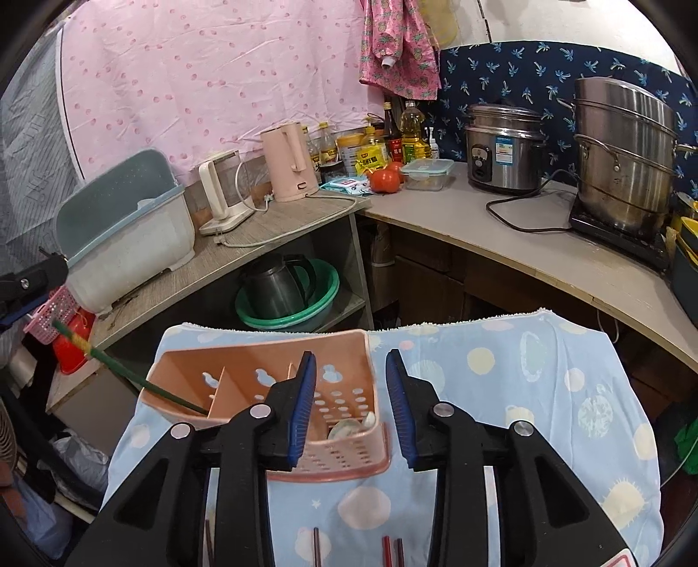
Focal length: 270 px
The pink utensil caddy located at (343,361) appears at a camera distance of 19.1 cm.
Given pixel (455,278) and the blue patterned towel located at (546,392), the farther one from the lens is pixel (455,278).
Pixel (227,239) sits 64.0 cm from the camera.
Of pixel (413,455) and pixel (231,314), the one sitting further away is pixel (231,314).
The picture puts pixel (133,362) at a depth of 50.5 cm.
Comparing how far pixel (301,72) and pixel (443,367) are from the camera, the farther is pixel (301,72).
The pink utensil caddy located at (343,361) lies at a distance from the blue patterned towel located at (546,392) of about 23.1 cm.
